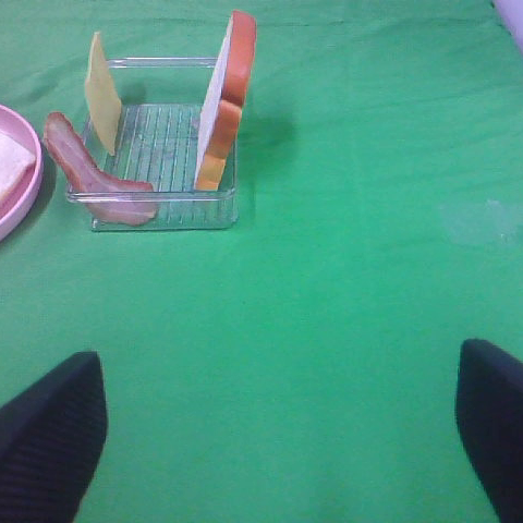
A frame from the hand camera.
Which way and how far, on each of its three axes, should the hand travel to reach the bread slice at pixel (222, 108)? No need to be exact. 3 centimetres left; 2 centimetres up; 33 centimetres forward
